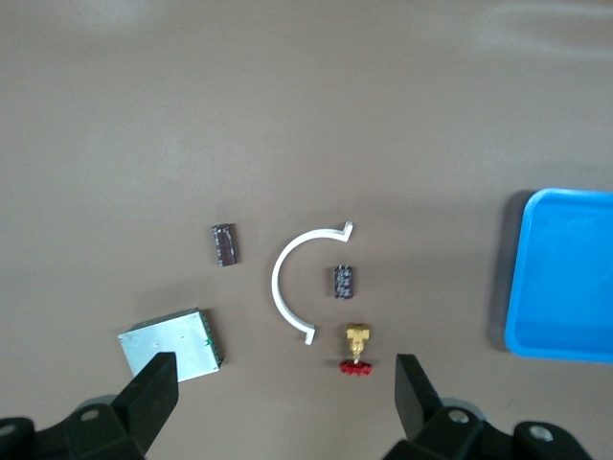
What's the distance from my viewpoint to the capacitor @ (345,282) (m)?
0.561 meters
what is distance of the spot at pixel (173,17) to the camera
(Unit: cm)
53.9 centimeters
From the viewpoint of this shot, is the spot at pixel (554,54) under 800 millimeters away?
Yes
